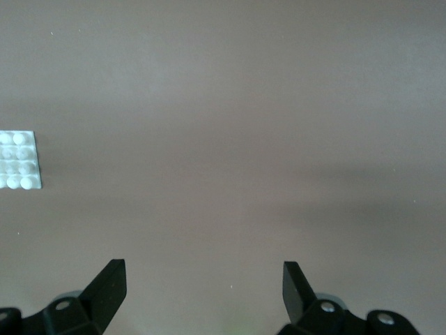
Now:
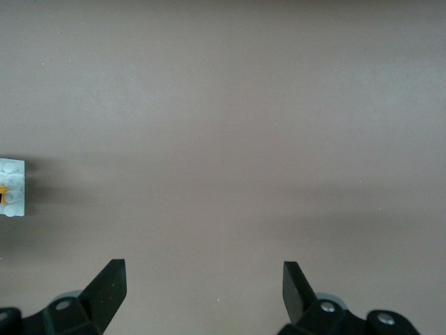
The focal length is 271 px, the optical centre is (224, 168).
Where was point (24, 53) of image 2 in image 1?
[32, 20]
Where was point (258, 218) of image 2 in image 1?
[274, 205]
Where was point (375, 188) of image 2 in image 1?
[406, 179]
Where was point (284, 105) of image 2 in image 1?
[310, 83]
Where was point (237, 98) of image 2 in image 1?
[258, 75]
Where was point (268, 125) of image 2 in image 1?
[291, 105]
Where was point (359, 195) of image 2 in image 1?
[387, 186]
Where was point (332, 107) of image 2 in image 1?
[364, 87]
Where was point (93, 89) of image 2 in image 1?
[104, 61]
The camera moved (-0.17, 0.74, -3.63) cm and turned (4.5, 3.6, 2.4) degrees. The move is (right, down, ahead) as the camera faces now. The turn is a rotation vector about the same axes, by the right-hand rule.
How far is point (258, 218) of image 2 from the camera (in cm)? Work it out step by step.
Match in image 1: (274, 205)
Lens distortion: small
Without the rotation = (274, 205) rotated by (-4.5, -3.6, -2.4) degrees = (259, 225)
Shift in y = 225 - 218 = 7 px, too small to triangulate
Estimated depth ≈ 60.6 cm
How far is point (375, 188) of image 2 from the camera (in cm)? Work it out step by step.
Match in image 1: (406, 179)
Lens distortion: small
Without the rotation = (406, 179) rotated by (-4.5, -3.6, -2.4) degrees = (384, 193)
Shift in x = 384 - 375 = 9 px, too small to triangulate
Estimated depth ≈ 59.2 cm
